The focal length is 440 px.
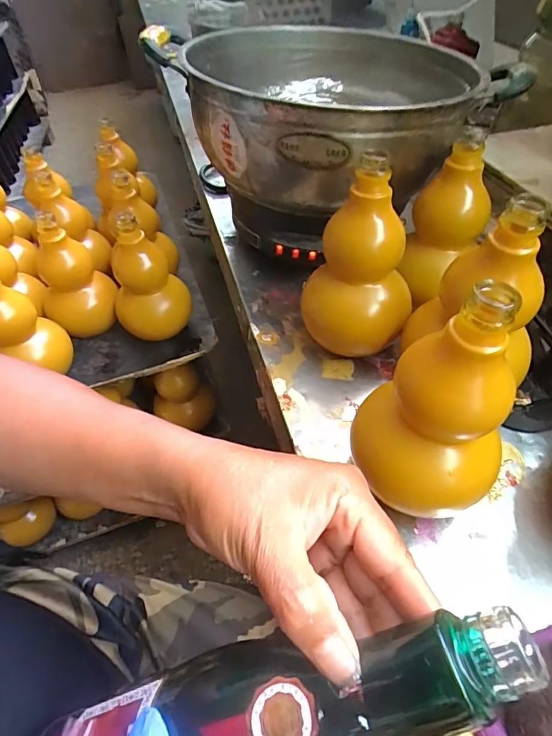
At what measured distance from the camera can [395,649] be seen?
0.159m

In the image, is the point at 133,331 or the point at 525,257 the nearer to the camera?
the point at 525,257

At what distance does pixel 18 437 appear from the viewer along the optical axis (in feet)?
0.844

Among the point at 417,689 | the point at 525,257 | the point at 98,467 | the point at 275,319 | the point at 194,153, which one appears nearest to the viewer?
the point at 417,689

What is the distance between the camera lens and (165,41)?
1.573ft

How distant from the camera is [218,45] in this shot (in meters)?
0.546

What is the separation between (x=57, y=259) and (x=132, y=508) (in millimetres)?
416

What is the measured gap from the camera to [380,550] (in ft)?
0.610

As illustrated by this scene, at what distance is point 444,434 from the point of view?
274 mm

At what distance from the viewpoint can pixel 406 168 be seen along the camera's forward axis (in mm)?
423

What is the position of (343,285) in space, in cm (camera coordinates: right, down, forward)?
(6.0, -7.3, 39.5)

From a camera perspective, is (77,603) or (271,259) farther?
(271,259)

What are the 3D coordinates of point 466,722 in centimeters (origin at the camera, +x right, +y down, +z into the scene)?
(6.2, 11.5, 14.4)

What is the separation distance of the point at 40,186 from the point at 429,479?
0.611 meters

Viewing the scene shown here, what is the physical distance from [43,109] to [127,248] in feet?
6.883

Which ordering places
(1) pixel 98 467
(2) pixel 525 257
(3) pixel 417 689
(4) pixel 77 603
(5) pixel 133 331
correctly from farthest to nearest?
(5) pixel 133 331 → (4) pixel 77 603 → (2) pixel 525 257 → (1) pixel 98 467 → (3) pixel 417 689

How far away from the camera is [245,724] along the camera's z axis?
0.536ft

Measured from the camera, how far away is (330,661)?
0.521 feet

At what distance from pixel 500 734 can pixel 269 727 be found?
0.135 metres

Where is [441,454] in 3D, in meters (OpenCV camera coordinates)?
(0.105, 0.055, 0.282)

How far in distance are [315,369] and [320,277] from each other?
8.8 centimetres

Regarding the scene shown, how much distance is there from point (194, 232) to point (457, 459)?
116.1 centimetres

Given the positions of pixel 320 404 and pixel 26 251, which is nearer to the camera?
pixel 320 404
